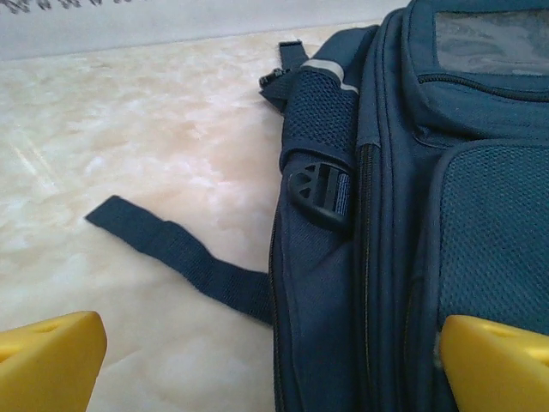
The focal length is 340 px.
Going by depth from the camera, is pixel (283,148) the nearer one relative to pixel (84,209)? Yes.
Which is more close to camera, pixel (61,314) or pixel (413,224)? Pixel (413,224).
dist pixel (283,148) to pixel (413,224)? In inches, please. 3.1 inches.
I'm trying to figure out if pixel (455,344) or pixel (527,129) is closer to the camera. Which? Pixel (455,344).
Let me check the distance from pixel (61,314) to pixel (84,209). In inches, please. 3.0 inches.
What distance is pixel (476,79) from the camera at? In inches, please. 7.2 inches.
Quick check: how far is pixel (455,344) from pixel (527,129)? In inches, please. 4.9 inches.
